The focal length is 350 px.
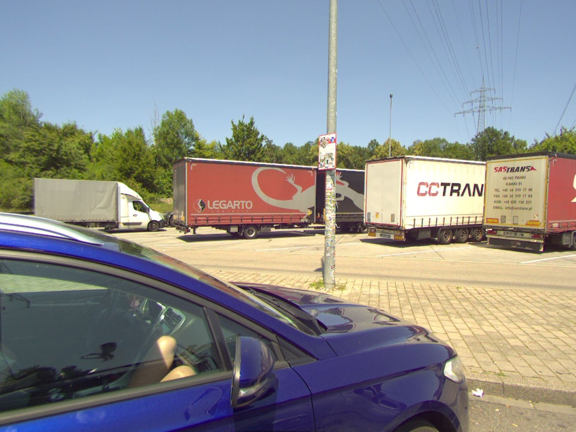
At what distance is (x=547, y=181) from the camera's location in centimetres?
1451

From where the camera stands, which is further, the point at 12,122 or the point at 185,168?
the point at 12,122

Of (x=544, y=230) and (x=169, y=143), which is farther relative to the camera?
(x=169, y=143)

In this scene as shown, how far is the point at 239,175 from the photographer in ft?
60.8

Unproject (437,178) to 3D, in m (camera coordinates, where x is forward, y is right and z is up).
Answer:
(17.07, 7.12, 1.71)

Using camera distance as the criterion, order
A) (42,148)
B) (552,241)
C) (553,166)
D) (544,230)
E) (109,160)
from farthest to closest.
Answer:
(109,160) → (42,148) → (552,241) → (544,230) → (553,166)

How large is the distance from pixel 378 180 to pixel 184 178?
30.7 feet

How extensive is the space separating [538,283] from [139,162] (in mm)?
36023

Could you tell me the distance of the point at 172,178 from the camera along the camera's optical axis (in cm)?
1908

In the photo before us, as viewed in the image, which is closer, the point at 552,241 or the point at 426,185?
the point at 426,185

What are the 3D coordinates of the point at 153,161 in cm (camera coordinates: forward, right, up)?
(4471, -1700, 660)

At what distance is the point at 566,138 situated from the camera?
37.9 metres

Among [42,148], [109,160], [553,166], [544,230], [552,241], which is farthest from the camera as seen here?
[109,160]

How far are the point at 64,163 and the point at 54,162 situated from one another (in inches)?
44.3

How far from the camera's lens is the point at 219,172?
18108mm

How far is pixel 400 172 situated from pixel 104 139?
39.9 meters

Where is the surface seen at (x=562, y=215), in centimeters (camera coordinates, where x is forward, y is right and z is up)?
(1530, 1170, 1)

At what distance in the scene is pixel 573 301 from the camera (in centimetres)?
575

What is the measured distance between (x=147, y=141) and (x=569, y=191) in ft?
142

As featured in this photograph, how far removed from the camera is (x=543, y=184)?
14289mm

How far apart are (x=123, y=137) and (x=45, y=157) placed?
32.3ft

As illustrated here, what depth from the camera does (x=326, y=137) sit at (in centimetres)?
647

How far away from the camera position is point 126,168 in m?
36.3
